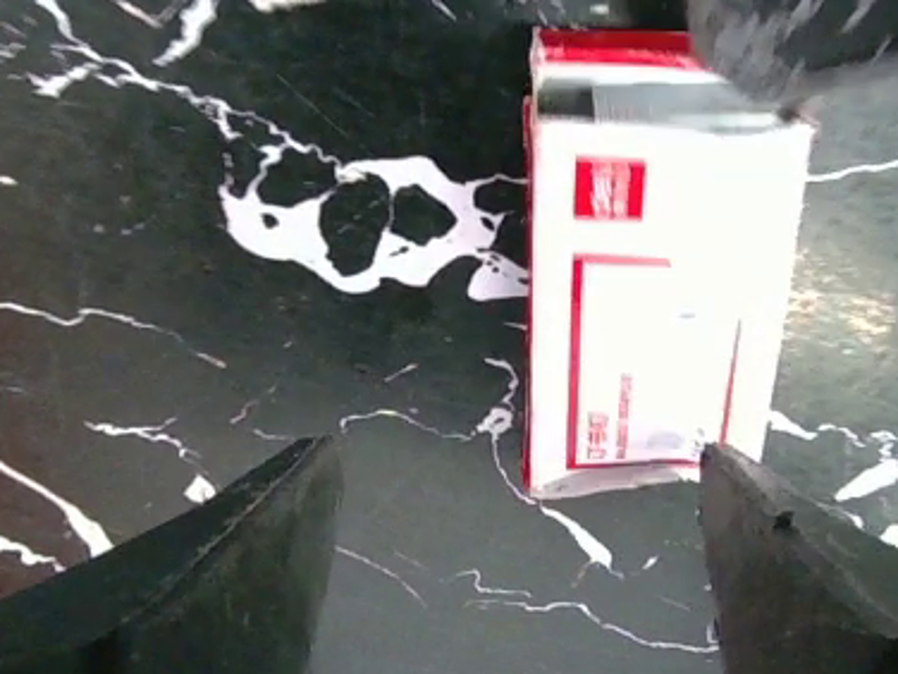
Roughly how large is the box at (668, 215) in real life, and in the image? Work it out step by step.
Real size ≈ 7.2 cm
Opposite edges: (667, 480), (670, 35)
Size in the image = √((670 − 667)² + (480 − 35)²) = 445 px
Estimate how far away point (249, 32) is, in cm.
13.7
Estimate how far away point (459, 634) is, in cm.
19.1
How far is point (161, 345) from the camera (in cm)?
16.1
